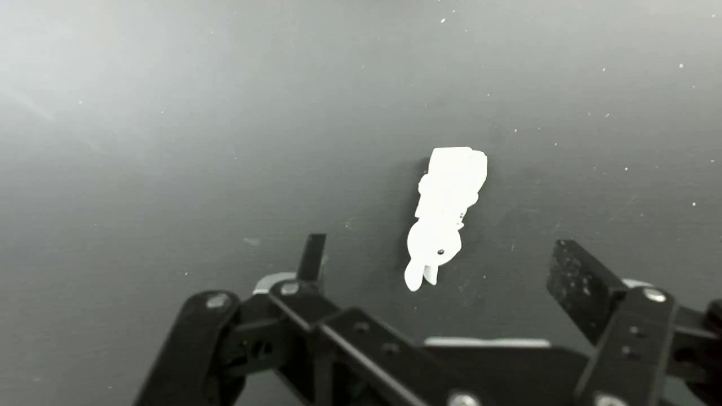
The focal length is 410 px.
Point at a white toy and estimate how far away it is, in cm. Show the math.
Location: (452, 182)
Opposite edges: (412, 290), (464, 147)
Size in pixels = √((464 − 412)² + (290 − 147)²) = 152 px
Real size ≈ 10.2 cm
Distance from the camera = focal length × real size / size in pixels = 410 × 10.2 / 152 = 27.5 cm
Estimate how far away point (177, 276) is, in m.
0.297
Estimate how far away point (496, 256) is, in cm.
29.9
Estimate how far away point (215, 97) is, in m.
0.270
